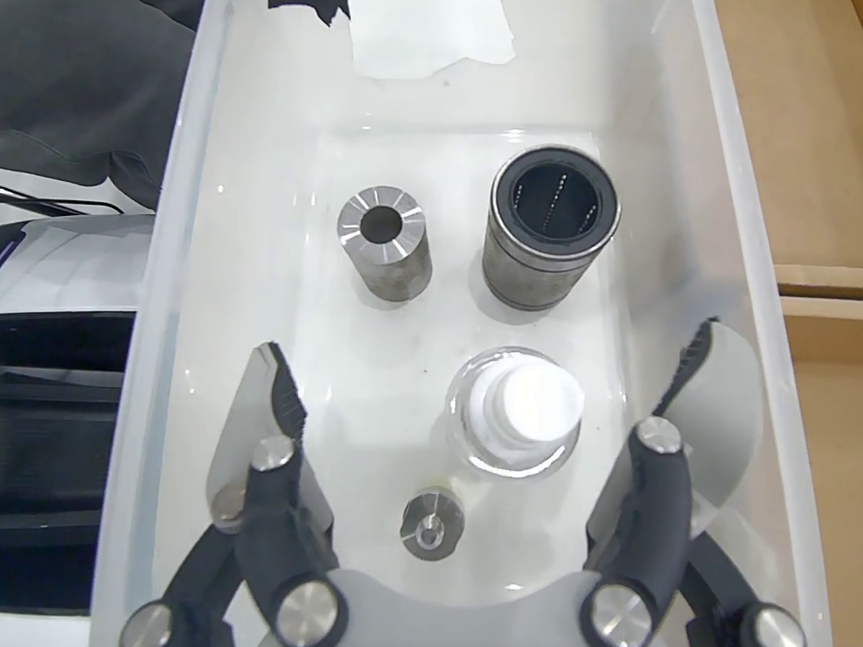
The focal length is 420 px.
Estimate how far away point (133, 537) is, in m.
0.106
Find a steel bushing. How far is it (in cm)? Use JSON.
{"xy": [384, 241], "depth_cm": 18.6}
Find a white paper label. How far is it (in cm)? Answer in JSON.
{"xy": [426, 29], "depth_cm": 19.0}
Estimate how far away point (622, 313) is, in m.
0.225
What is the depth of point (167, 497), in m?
0.122
